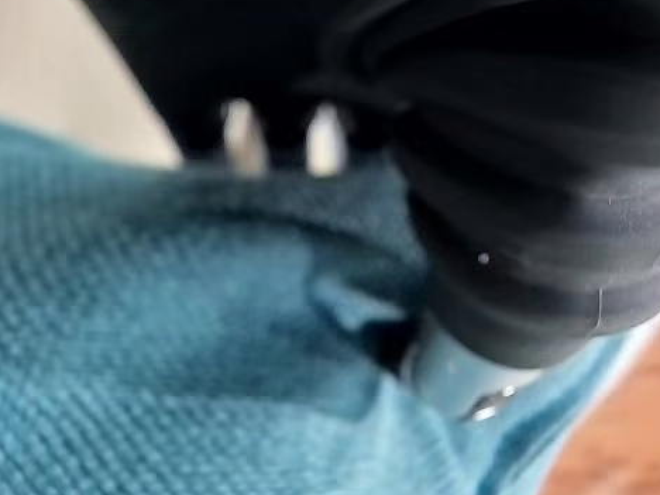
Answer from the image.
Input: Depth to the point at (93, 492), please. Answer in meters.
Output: ~0.070 meters
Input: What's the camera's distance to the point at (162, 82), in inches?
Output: ~5.3 inches
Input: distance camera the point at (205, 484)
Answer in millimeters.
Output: ~74 millimeters
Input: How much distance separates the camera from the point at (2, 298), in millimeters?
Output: ~81 millimeters
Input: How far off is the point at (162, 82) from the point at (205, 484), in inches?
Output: ~4.3 inches
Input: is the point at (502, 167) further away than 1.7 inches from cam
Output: yep
